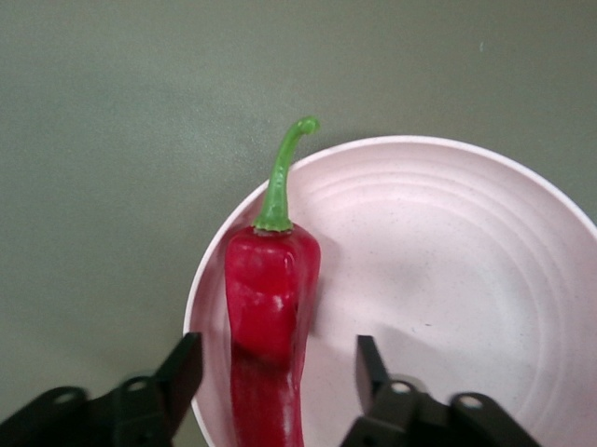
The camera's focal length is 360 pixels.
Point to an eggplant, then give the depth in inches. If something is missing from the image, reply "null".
null
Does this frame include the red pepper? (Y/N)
Y
